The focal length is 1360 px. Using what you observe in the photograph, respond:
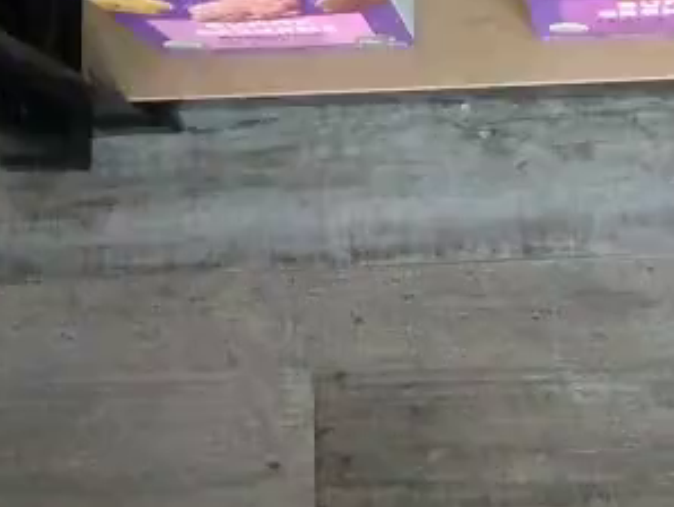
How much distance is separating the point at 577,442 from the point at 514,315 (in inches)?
3.04

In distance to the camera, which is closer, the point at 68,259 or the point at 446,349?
the point at 446,349

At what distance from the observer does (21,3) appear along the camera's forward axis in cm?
70.3

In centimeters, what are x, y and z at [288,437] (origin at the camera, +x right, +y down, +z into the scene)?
(-2.7, 10.4, 78.3)

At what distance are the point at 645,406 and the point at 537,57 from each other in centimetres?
20.0

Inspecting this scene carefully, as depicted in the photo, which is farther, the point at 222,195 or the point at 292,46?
the point at 222,195

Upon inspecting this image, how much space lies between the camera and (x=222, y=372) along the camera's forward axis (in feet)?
2.610

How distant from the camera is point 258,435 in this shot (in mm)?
787

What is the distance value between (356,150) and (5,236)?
0.711ft

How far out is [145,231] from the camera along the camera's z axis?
2.676ft

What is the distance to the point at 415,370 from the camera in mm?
771

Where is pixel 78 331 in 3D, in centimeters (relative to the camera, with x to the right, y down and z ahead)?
(-15.0, 4.5, 81.7)

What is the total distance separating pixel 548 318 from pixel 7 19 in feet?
1.075

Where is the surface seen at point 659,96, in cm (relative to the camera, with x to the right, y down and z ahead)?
(18.3, -8.9, 76.0)

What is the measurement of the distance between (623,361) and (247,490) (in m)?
0.223

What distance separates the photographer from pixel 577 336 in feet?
2.473

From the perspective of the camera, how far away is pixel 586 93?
769 millimetres

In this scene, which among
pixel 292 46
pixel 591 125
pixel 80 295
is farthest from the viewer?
pixel 80 295

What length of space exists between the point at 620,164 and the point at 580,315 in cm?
8.9

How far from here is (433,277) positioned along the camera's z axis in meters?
0.775

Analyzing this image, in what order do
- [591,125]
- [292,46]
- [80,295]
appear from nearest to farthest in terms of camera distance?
1. [292,46]
2. [591,125]
3. [80,295]

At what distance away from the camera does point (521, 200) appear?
2.526 feet
